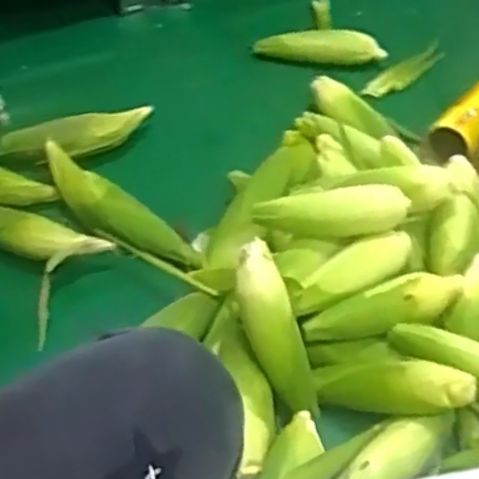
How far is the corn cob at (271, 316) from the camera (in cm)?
93.8
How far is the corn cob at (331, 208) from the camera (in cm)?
100.7
